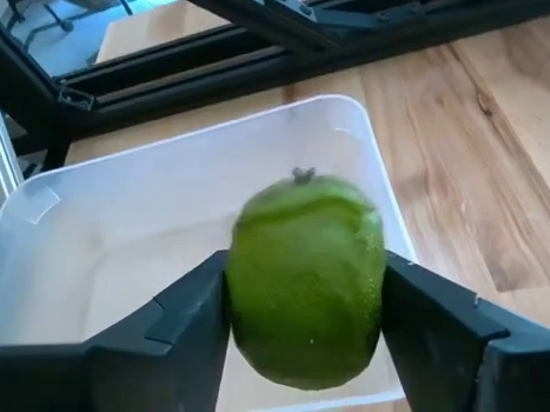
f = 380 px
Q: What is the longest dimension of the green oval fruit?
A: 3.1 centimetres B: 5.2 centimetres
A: B
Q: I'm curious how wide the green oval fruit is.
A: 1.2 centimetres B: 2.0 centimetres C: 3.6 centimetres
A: C
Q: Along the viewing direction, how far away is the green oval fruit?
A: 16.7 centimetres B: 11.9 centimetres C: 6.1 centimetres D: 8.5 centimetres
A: D
